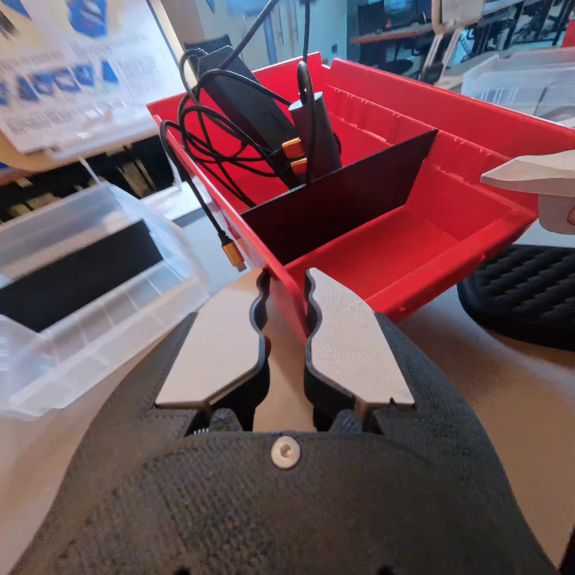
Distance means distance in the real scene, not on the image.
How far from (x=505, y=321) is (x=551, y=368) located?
46mm

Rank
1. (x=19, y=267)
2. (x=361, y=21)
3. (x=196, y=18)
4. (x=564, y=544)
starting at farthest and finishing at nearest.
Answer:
1. (x=196, y=18)
2. (x=361, y=21)
3. (x=19, y=267)
4. (x=564, y=544)

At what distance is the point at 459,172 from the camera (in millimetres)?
205

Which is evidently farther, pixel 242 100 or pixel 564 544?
pixel 242 100

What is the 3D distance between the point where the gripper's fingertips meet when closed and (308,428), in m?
0.141

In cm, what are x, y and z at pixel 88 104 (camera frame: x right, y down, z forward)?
(-31.6, -28.9, 38.2)

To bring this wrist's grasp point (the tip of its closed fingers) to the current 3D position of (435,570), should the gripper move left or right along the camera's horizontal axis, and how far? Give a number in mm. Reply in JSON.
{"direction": "right", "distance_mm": 23}

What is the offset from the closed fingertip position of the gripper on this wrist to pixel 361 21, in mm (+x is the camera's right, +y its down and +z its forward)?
(843, -3029, 2610)

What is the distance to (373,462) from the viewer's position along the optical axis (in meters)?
0.048

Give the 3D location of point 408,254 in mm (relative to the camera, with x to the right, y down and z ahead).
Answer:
(113, -31, 226)

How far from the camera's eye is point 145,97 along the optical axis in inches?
16.31

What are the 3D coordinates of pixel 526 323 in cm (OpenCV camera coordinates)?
(21.0, 3.2, 21.2)

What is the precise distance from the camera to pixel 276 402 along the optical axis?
0.220m

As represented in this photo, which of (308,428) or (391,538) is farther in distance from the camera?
(308,428)

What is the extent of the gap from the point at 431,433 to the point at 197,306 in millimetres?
304

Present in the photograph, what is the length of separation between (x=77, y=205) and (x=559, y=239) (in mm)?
689

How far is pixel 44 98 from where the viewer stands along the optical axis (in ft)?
1.175

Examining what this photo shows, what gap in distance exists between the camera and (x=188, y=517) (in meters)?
0.041

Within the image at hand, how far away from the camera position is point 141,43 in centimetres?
39.8

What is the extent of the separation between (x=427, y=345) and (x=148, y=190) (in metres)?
2.957

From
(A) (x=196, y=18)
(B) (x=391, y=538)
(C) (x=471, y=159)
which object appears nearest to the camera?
(B) (x=391, y=538)

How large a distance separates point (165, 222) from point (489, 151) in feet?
1.010

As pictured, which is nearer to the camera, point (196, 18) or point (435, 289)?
point (435, 289)

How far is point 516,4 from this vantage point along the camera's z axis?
340.5cm

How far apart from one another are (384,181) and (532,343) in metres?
0.197

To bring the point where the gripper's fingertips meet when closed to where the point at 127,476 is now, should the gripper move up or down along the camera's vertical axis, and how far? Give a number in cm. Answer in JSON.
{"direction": "down", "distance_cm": 4.5}

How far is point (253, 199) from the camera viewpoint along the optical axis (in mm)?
290
